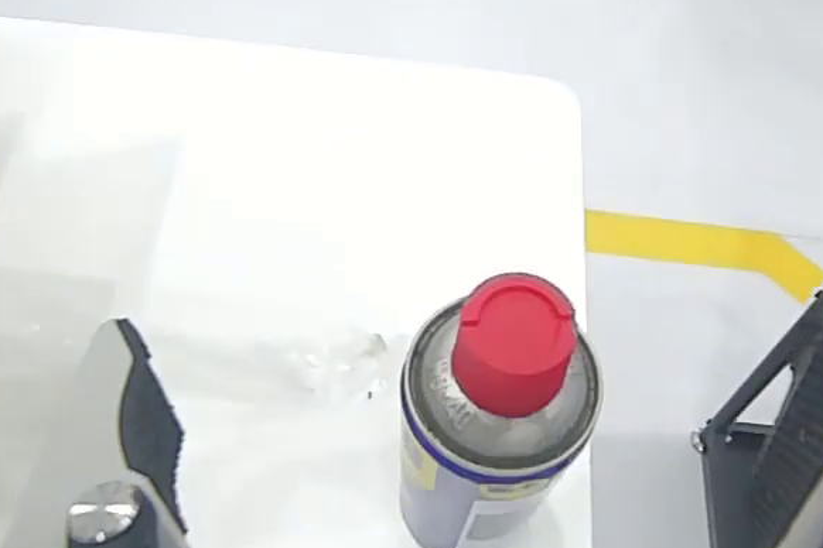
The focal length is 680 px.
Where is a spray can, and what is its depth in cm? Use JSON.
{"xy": [504, 379], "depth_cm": 18.6}
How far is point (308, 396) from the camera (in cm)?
37.3
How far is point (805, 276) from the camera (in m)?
1.282
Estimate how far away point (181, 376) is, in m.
0.372
